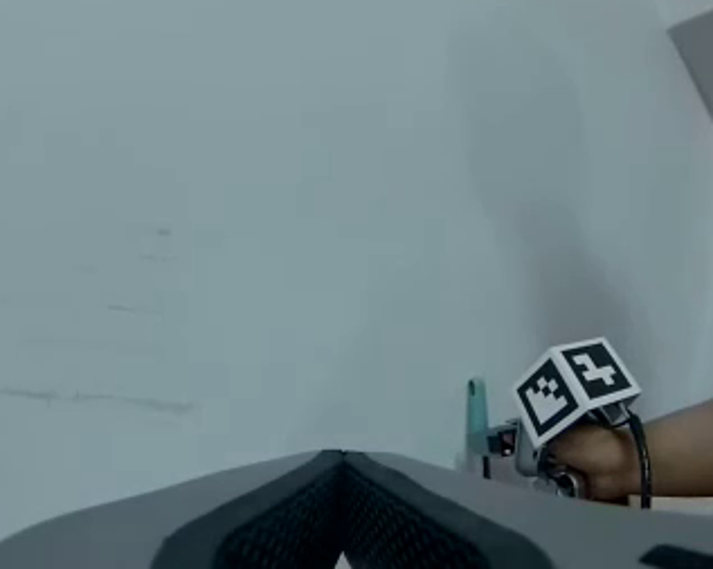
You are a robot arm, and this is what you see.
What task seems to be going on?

Using a hand-held gripper near a pale surface

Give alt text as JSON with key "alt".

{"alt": "A hand holds a device topped with a black-and-white marker cube near a pale wall, seen past dark gripper jaws."}

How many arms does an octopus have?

An octopus has eight arms.

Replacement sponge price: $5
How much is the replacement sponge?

The replacement sponge costs $5.

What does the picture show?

A pale, scuffed surface with a hand at the lower right holding a device that has a patterned cube on it and a teal object at its tip, with dark gripper jaws in the foreground.

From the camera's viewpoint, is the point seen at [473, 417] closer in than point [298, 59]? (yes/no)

No.

